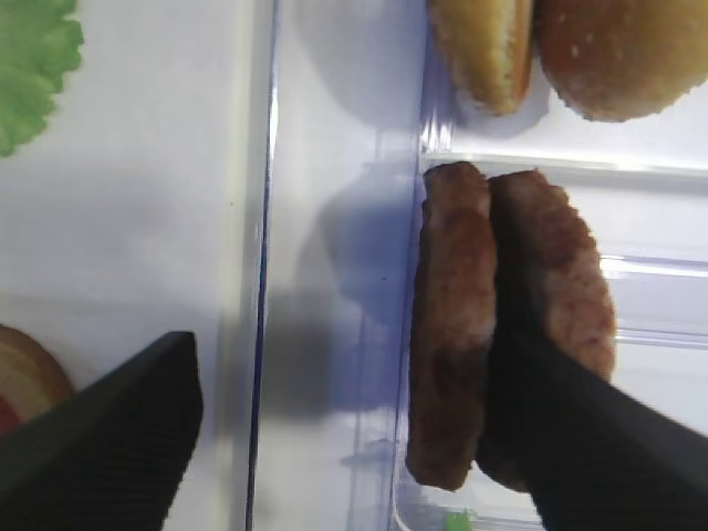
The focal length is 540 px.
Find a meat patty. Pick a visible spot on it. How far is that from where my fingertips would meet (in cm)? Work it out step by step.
Where the fingertips would meet: at (355, 359), depth ≈ 12.2 cm
Meat patty: at (454, 303), depth ≈ 11.8 cm
Forward = object depth − fingertip depth = 11.8 − 12.2 = -0.4 cm
Right of the fingertips ≈ 2.2 cm
Down from the fingertips ≈ -1.3 cm
Distance = √(forward² + right² + down²) = √((-0.4)² + 2.2² + (-1.3)²) = 2.6 cm
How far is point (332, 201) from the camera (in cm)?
21.3
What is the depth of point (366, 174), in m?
0.211
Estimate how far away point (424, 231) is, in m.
0.141
